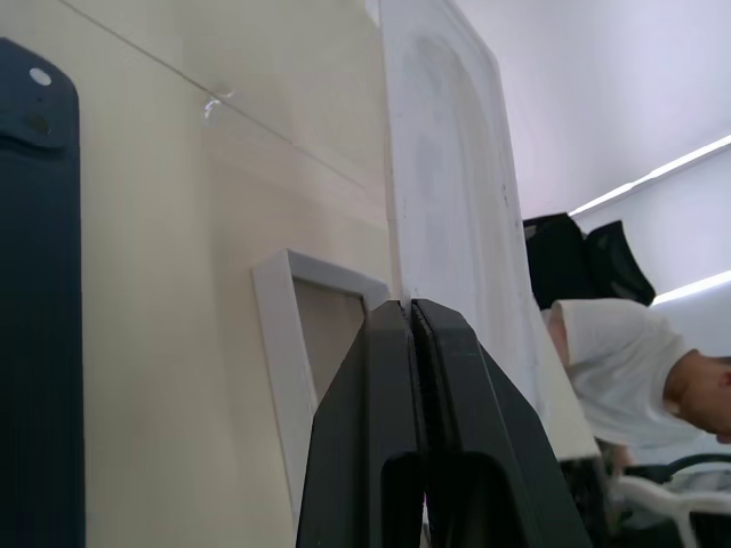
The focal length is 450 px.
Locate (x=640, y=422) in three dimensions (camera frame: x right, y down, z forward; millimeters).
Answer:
(599, 322, 979)

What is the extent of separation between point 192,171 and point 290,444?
0.403 feet

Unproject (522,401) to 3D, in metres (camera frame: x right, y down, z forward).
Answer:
(0.023, 0.018, 0.066)

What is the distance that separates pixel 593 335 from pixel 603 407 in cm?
16.3

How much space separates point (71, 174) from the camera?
141 millimetres

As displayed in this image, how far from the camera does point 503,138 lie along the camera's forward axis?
20.8 centimetres

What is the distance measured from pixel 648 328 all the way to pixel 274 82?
1.009 metres

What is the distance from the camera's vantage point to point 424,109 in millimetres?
149

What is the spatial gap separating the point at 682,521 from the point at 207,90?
29.3 centimetres

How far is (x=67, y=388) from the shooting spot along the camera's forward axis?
115 mm

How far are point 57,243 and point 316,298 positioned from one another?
0.395 ft

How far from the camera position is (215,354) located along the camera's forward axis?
0.166m

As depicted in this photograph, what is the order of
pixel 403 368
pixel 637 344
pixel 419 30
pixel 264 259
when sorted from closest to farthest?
pixel 403 368, pixel 419 30, pixel 264 259, pixel 637 344

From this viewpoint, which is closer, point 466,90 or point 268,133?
point 466,90

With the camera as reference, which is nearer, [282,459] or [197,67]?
[282,459]

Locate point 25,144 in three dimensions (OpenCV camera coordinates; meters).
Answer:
(-0.101, -0.039, 0.132)

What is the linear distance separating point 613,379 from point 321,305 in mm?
977

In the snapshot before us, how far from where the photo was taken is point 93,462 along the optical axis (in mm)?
116

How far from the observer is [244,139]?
0.241 metres

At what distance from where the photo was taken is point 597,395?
1.006 metres

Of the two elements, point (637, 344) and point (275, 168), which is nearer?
point (275, 168)

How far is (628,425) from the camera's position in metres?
0.986

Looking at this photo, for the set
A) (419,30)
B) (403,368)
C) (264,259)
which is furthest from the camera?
(264,259)
